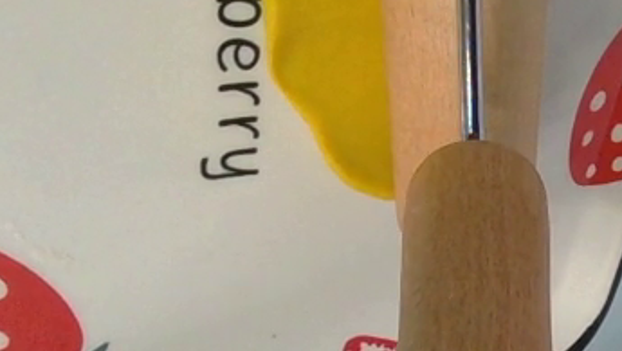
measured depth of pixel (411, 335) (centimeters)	12.3
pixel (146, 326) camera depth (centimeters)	24.0
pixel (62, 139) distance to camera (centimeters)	20.1
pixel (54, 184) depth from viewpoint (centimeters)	20.7
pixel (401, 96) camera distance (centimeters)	19.0
